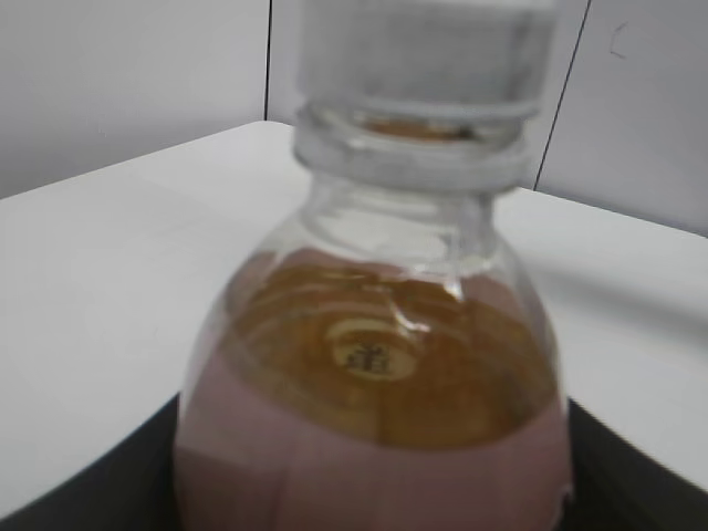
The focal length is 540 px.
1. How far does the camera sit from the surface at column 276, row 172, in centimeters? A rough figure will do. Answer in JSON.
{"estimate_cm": 54}
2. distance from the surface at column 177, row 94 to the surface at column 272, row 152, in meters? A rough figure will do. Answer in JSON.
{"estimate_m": 0.12}
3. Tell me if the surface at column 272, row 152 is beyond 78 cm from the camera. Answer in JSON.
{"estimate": false}
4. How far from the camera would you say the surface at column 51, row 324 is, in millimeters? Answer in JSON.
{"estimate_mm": 312}
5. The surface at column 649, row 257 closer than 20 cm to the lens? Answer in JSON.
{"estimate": false}
